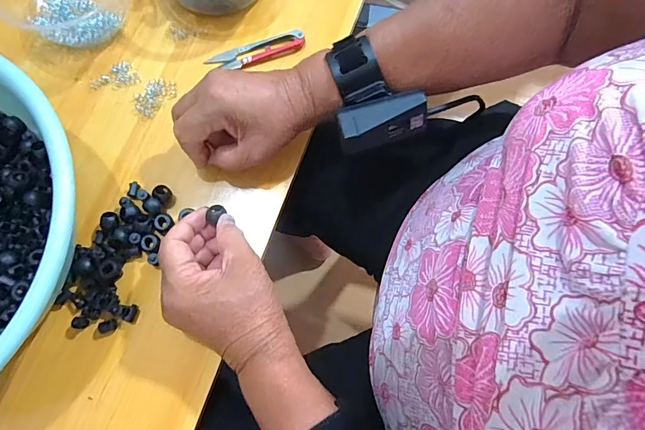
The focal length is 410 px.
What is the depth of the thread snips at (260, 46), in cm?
41.2
